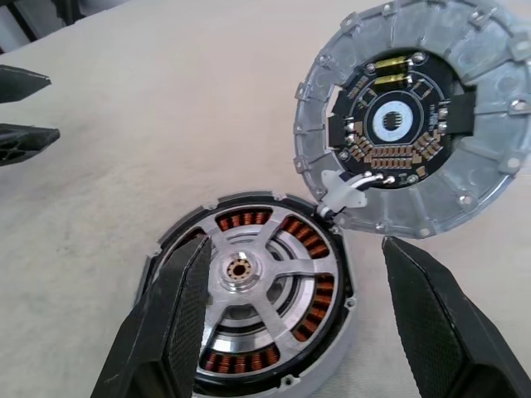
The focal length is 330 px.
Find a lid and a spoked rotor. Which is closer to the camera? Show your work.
Lid: pixel (489, 182), depth ≈ 9.5 cm
Spoked rotor: pixel (238, 266), depth ≈ 13.1 cm
Compare the depths: 9.5 < 13.1
Closer: lid
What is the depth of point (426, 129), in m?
0.11
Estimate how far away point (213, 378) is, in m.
0.11
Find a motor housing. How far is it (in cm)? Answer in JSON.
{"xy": [248, 200], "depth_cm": 15.2}
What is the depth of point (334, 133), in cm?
12.8
